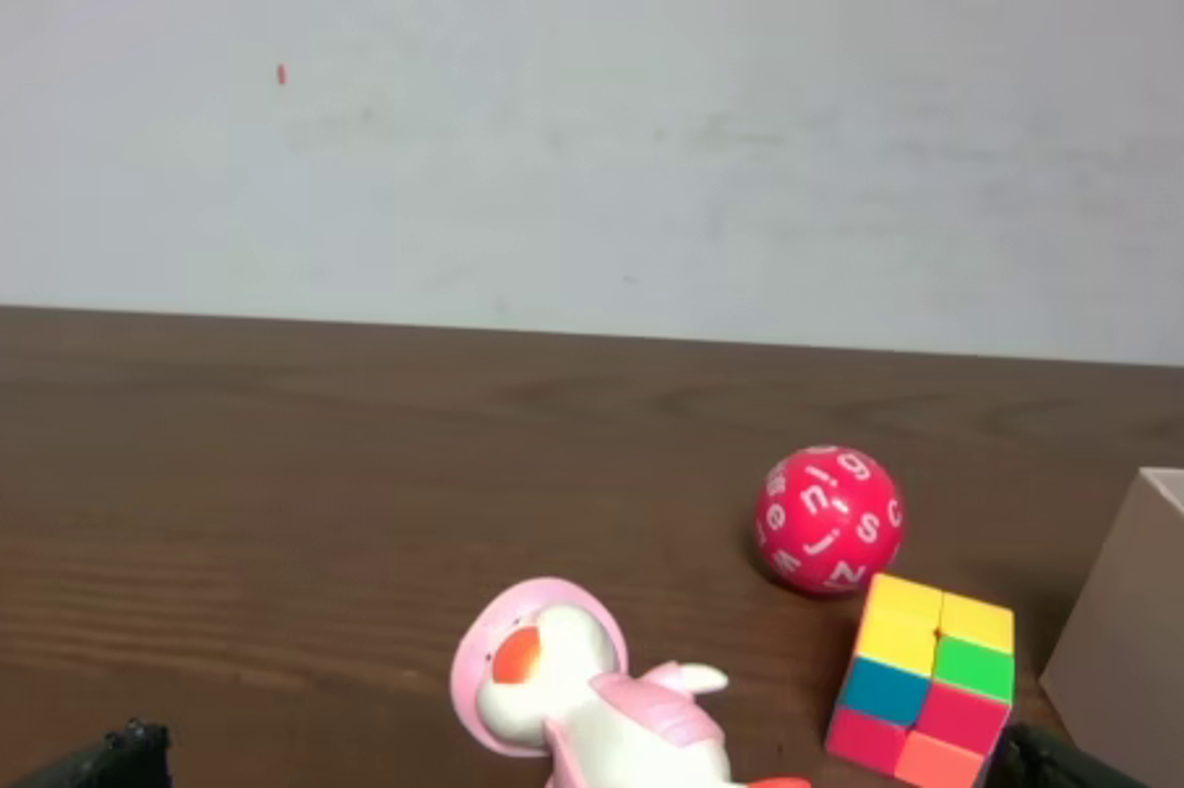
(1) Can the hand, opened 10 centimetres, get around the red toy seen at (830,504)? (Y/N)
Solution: Y
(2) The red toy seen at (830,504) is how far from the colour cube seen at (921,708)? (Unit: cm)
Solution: 9.5
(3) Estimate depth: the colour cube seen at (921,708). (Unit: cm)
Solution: 27.5
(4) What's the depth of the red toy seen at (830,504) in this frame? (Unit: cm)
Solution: 34.5
